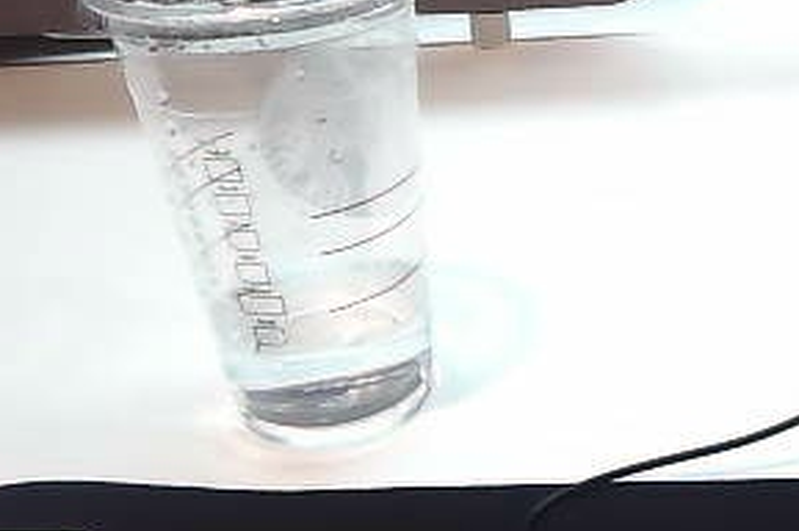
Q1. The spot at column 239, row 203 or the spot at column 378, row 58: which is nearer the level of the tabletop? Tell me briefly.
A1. The spot at column 239, row 203 is lower.

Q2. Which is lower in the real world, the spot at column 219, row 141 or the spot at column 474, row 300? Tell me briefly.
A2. The spot at column 474, row 300 is lower.

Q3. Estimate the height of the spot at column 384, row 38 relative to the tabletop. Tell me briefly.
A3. Its height is 0.130 m.

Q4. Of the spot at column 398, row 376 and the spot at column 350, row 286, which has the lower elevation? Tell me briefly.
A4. It's the spot at column 398, row 376.

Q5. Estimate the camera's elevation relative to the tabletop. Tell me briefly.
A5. It's 0.236 m up.

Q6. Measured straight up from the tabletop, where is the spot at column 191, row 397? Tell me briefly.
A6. It's 0.000 m up.

